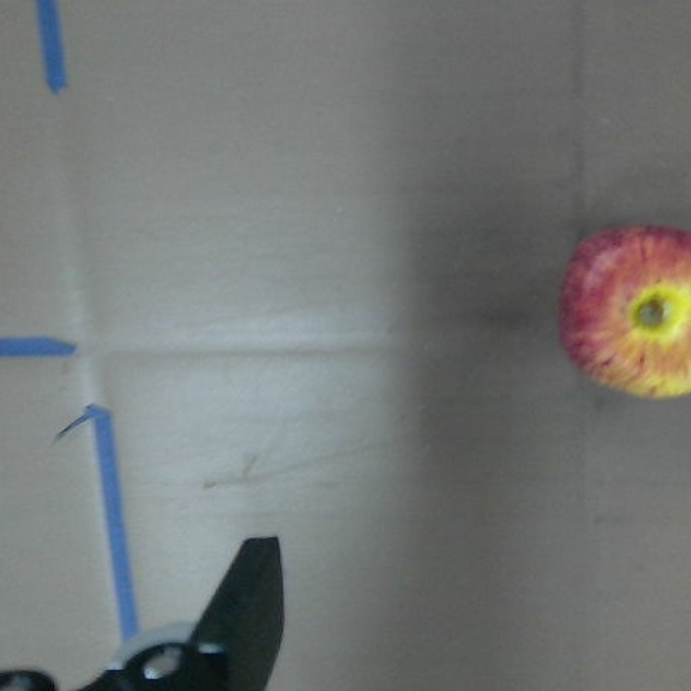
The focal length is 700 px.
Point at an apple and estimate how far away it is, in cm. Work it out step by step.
Position in the image: (645, 300)
Endpoints: (644, 226), (644, 396)
Span in pixels = 396 - 226 = 170 px
Actual span ~ 6.8 cm
Depth = focal length * actual span / span in pixels = 700 * 6.8 / 170 = 28.0 cm
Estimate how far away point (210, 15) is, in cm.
29.9
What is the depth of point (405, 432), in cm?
33.2
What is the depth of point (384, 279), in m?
0.32
